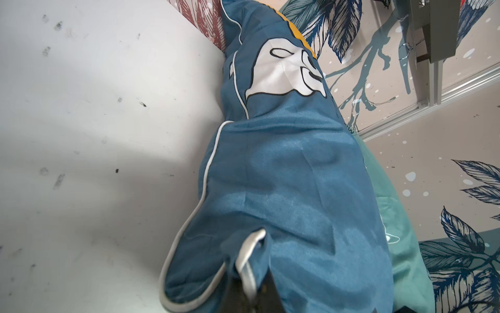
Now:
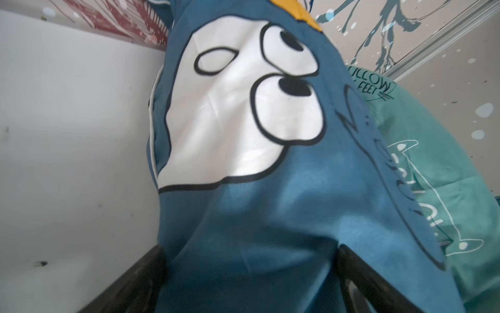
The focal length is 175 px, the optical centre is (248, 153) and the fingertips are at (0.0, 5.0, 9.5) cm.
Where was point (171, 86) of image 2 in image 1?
[256, 56]
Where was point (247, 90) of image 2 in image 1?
[298, 66]
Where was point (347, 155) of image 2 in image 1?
[333, 109]
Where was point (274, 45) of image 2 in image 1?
[305, 59]
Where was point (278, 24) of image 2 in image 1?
[307, 52]
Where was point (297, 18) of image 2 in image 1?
[313, 56]
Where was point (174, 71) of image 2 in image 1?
[257, 51]
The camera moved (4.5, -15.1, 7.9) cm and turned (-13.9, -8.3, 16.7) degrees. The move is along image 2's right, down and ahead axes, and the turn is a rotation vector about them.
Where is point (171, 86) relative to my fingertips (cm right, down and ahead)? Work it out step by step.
In image 1: (256, 56)
Lens distortion: small, but non-square pixels can throw off triangulation
Depth ≈ 13.6 cm
Right of the camera ≈ -6.0 cm
Down from the camera ≈ -4.9 cm
Offset = (right, down, depth) - fingertips = (-6.0, -4.9, 13.6) - (0.0, 5.0, 9.5) = (-6.0, -9.9, 4.1) cm
Is that point where the fingertips would close? no
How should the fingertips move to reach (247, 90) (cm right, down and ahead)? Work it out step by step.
In image 1: (298, 66)
Lens distortion: small, but non-square pixels can throw off triangulation
Depth ≈ 11.4 cm
Right of the camera ≈ -0.1 cm
Down from the camera ≈ -3.8 cm
Offset = (right, down, depth) - fingertips = (-0.1, -3.8, 11.4) - (0.0, 5.0, 9.5) = (-0.1, -8.8, 1.9) cm
Is that point where the fingertips would close? no
